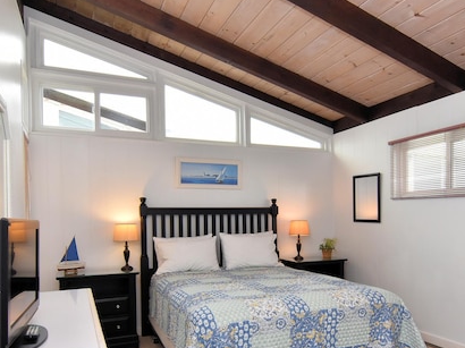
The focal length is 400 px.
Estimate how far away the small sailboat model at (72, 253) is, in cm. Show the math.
Edge pixels: (74, 236), (74, 275)
Physical span: about 35.8 cm
Span in pixels = 275 - 236 = 39 px
Distance = focal length * physical span / span in pixels = 400 * 35.8 / 39 = 367.2 cm
